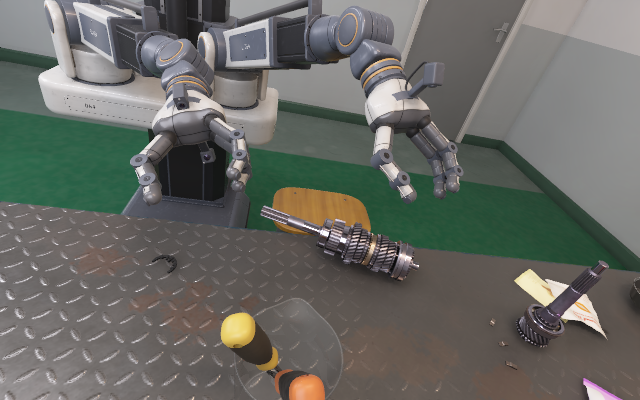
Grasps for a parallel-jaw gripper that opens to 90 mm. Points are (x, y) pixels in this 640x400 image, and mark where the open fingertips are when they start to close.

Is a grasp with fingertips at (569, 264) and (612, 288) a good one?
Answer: Yes

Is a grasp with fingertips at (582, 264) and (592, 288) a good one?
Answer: Yes

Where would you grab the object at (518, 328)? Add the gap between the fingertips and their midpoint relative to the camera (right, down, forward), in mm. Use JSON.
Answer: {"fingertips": [[578, 269], [602, 285]], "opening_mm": 36, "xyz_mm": [442, 126, 528]}

